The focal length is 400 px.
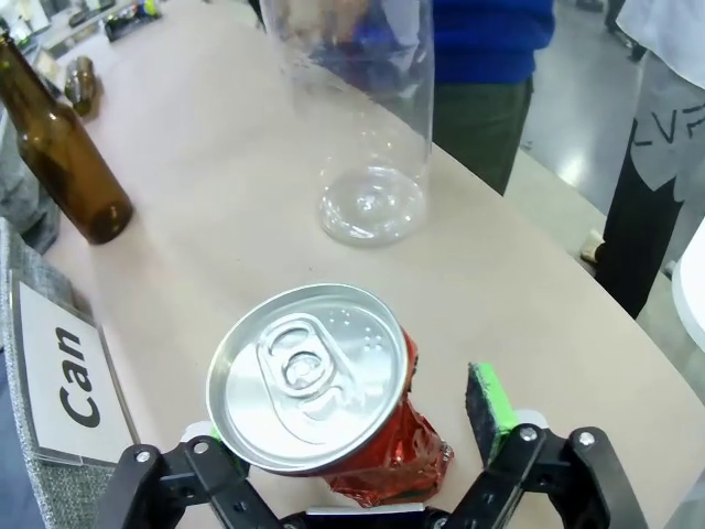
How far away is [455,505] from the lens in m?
0.169

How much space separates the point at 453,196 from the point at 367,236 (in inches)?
2.83

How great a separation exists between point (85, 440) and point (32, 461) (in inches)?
1.54

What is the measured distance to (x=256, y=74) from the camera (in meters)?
0.423

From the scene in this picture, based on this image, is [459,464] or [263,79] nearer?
[459,464]

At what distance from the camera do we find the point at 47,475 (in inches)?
4.65

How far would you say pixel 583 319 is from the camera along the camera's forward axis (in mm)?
217

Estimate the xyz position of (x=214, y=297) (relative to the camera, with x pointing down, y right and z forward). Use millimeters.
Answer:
(16, -92, 252)

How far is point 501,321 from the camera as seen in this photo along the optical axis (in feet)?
0.732

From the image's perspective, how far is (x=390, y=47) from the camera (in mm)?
158

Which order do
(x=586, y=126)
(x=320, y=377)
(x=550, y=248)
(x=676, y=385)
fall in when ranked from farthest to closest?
1. (x=586, y=126)
2. (x=550, y=248)
3. (x=676, y=385)
4. (x=320, y=377)

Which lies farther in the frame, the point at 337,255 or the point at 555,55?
the point at 555,55

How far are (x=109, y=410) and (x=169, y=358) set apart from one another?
52 millimetres

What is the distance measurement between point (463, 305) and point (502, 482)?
0.160 metres

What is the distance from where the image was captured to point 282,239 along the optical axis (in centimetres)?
27.4

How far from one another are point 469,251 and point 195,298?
184mm

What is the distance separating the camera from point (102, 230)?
0.934ft

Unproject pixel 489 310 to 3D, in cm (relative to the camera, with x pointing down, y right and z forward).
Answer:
(2.3, 8.1, 22.8)

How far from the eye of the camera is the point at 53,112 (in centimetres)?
20.8

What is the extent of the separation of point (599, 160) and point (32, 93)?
1908 mm

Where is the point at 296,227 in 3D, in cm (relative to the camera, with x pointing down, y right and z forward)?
(-3.1, -4.0, 27.9)

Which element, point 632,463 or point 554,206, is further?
point 554,206

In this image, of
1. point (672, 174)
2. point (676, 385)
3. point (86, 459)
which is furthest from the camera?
point (672, 174)
